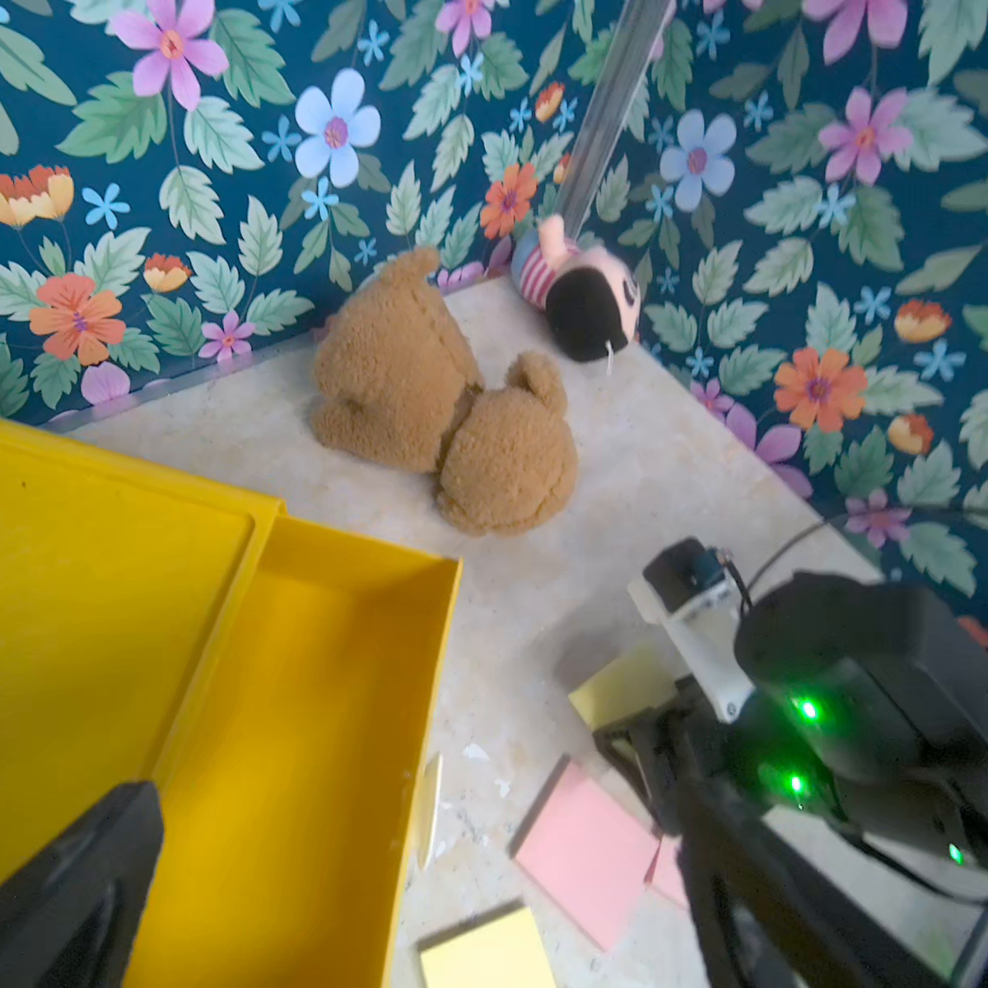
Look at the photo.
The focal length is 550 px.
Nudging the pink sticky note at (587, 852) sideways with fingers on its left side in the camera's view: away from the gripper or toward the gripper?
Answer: away from the gripper
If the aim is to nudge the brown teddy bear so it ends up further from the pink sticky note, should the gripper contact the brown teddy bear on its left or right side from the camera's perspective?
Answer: right
